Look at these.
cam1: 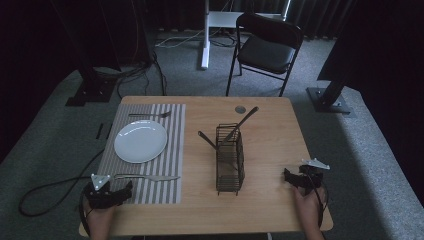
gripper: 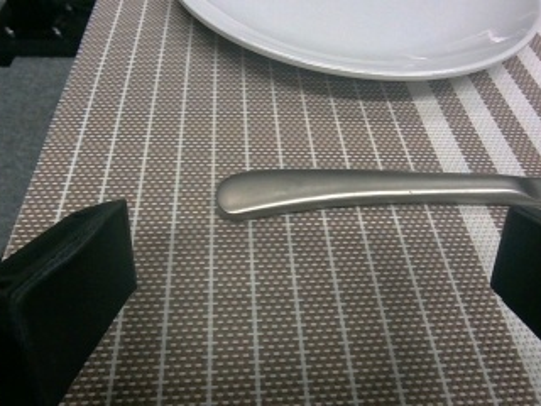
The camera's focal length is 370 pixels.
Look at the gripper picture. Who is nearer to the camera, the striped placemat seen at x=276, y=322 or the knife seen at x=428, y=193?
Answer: striped placemat
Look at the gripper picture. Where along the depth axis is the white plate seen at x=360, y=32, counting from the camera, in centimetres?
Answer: 18.6
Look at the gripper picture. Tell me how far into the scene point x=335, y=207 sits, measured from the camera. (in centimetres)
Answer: 13.1
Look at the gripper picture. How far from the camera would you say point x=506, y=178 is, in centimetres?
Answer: 13.9
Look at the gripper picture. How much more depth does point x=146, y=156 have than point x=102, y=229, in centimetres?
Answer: 6.6
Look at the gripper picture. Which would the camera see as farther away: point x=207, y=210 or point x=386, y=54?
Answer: point x=386, y=54
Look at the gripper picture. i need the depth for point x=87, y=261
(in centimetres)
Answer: 6.9
